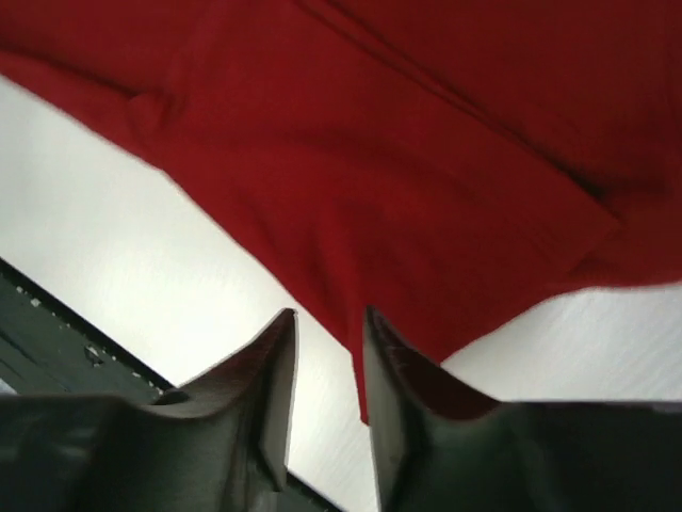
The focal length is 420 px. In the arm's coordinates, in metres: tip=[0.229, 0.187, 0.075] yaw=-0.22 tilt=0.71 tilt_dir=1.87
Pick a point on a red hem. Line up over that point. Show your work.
Red hem: at (426, 160)
Where the gripper would land: (379, 270)
Offset right in the picture ≈ 0.019 m
Offset up in the picture ≈ 0.052 m
Picture right, in the arm's axes = (cos(yaw), sin(yaw)) = (cos(-0.22), sin(-0.22)) = (0.976, -0.218)
Picture up, in the arm's axes = (-sin(yaw), cos(yaw)) = (0.218, 0.976)
Move = offset right × picture right + offset up × picture up = 0.019 × (0.976, -0.218) + 0.052 × (0.218, 0.976) = (0.030, 0.047) m
New position = tip + move = (0.229, 0.187) + (0.030, 0.047) = (0.259, 0.234) m
Length of the move = √(0.030² + 0.047²) = 0.056 m
Lined up before moving (within 0.02 m)? 0.056 ≥ 0.02, so no
